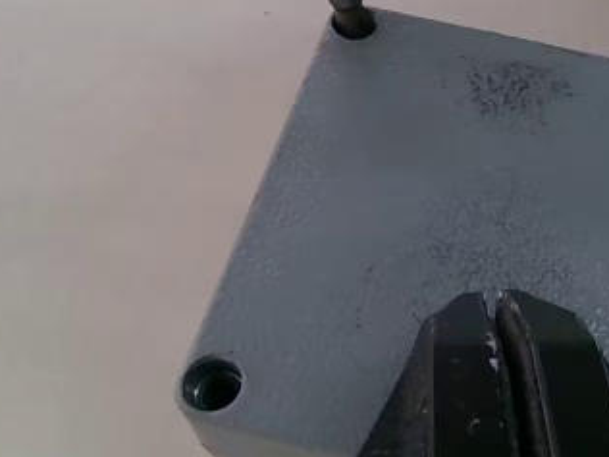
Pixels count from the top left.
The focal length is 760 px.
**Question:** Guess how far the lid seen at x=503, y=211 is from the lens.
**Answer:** ~11.0 centimeters

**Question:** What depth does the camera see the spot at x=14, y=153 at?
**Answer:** ~19.1 centimeters

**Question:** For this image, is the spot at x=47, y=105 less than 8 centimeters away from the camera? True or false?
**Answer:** false

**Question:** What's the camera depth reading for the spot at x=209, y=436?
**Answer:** ~10.3 centimeters

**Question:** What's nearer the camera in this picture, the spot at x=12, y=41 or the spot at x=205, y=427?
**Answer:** the spot at x=205, y=427

